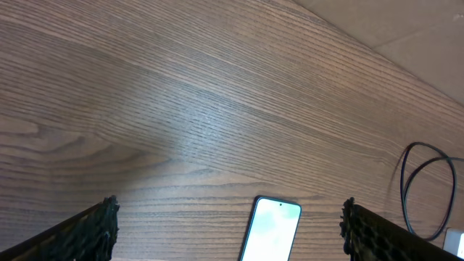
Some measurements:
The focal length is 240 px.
- forward distance from the jaw tips along the tool axis to the phone at (x=276, y=213): 6.7 inches
- the phone at (x=276, y=213) offset left or right of the fingertips: Right 2.4 inches
